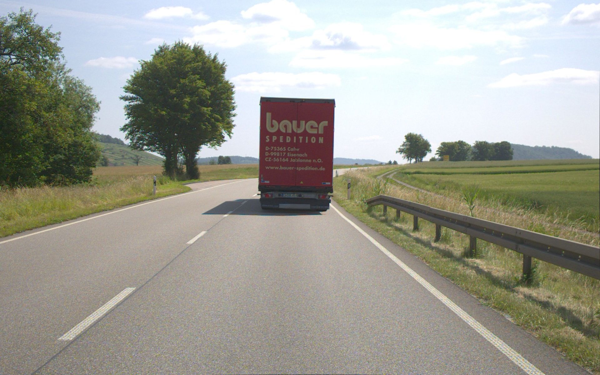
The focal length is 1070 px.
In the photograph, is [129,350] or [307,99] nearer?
[129,350]

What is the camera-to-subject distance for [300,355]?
8.75m

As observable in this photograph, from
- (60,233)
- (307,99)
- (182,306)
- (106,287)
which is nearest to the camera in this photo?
(182,306)

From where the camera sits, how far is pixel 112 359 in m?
8.52

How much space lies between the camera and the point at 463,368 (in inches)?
327

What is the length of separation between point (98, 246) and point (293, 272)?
588 centimetres

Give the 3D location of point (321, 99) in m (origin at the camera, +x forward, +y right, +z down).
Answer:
(35.85, 0.77, -2.80)

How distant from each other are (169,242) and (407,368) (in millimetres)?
13595

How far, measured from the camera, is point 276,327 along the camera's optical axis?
10299 millimetres

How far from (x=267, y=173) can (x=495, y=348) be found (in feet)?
86.4

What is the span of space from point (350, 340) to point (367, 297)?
334cm

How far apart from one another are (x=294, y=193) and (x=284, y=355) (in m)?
27.4

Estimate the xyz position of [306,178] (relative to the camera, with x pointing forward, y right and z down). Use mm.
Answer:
(35827, 281, -166)

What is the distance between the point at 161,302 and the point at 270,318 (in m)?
1.77

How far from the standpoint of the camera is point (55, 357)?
870cm

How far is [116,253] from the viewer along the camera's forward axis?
18.8 metres

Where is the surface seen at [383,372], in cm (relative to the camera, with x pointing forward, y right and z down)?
(812, 65, 142)

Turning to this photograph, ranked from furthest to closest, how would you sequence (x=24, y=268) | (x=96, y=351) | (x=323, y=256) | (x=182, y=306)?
(x=323, y=256), (x=24, y=268), (x=182, y=306), (x=96, y=351)

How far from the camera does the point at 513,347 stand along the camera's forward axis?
30.6ft

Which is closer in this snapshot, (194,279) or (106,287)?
(106,287)

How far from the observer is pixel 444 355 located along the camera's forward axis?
8.97 m

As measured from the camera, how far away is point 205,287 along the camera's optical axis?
13.7m

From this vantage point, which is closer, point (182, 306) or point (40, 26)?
point (182, 306)
